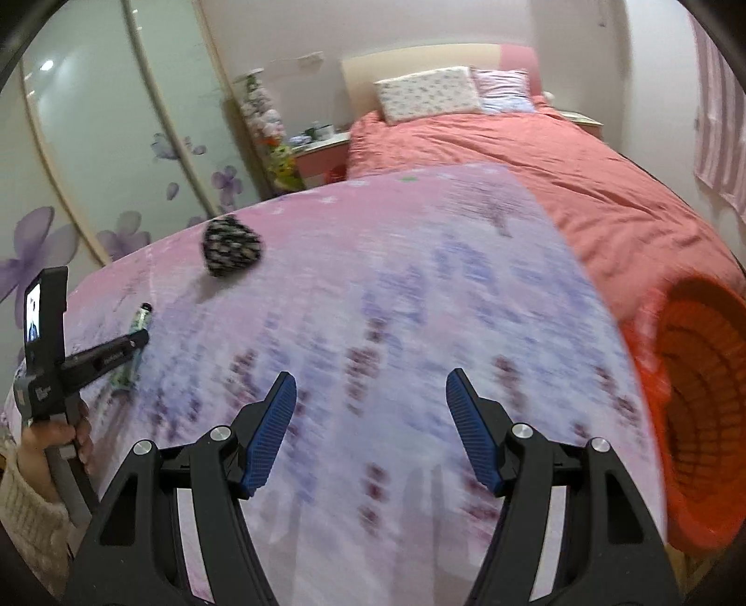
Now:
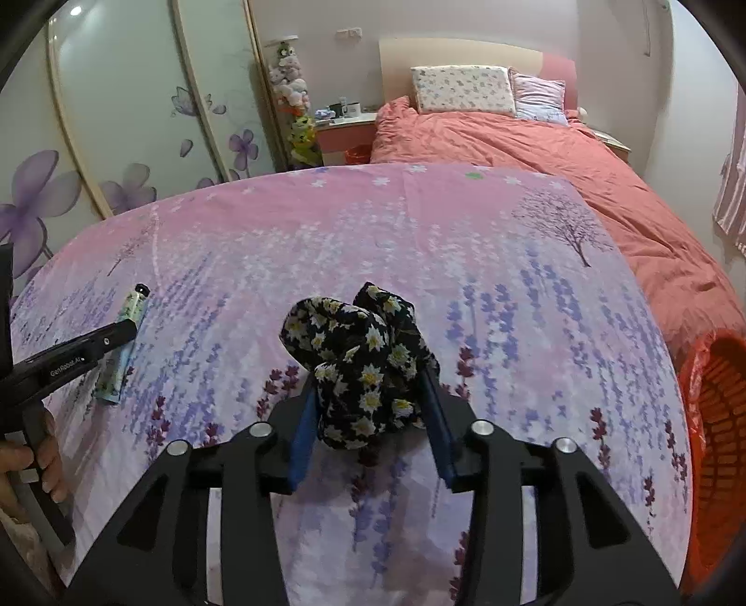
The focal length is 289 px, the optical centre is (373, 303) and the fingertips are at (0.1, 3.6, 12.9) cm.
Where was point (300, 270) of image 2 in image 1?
[259, 281]
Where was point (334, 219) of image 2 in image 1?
[288, 238]
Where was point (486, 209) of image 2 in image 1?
[412, 206]
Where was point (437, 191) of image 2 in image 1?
[374, 200]
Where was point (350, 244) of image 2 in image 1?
[297, 256]
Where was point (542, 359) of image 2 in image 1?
[447, 320]
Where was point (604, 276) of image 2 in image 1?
[525, 242]
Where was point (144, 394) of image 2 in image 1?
[148, 391]
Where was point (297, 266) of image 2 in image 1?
[257, 279]
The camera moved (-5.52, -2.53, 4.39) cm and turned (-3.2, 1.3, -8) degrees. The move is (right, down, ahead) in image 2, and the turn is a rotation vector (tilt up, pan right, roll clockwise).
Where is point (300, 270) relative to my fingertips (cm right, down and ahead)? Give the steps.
Match in image 1: (259, 281)
Lens distortion: too large to triangulate
Depth by eye ≈ 21.7 cm
Right of the camera ≈ -5.6 cm
Down from the camera ≈ -2.6 cm
Offset = (right, down, depth) - fingertips = (-5.6, -2.6, 21.7) - (0.1, 3.6, 12.9) = (-5.7, -6.2, 8.8) cm
If I closed now, would that point be between the fingertips? no
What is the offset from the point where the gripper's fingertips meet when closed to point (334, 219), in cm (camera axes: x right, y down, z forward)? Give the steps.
Match in image 1: (288, 238)
Lens distortion: too large to triangulate
Depth by eye ≈ 26.1 cm
Right of the camera ≈ -3.7 cm
Down from the camera ≈ -7.9 cm
Offset = (right, down, depth) - fingertips = (-3.7, -7.9, 26.1) - (0.1, 3.6, 12.9) = (-3.8, -11.5, 13.2) cm
If I closed now, would that point be between the fingertips? no
